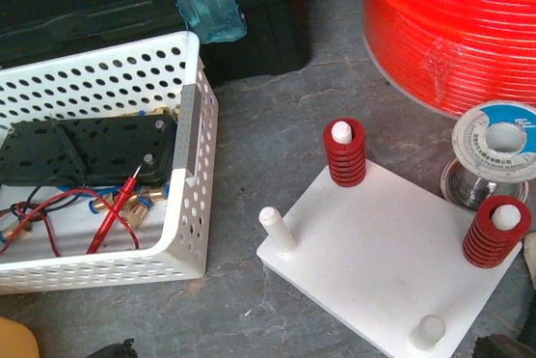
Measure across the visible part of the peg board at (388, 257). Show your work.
True span: about 15.8 cm
Edges: (298, 198), (476, 316)
Apparent span = sqrt((476 - 298)^2 + (316 - 198)^2) = 214 px
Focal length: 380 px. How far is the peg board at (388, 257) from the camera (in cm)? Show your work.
Distance from the camera = focal length * true span / apparent span = 380 * 15.8 / 214 = 28.1 cm
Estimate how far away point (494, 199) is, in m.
0.22
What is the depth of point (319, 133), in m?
0.35
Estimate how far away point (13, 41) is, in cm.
31.8
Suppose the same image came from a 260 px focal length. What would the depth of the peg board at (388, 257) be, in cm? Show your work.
Distance from the camera = focal length * true span / apparent span = 260 * 15.8 / 214 = 19.2 cm
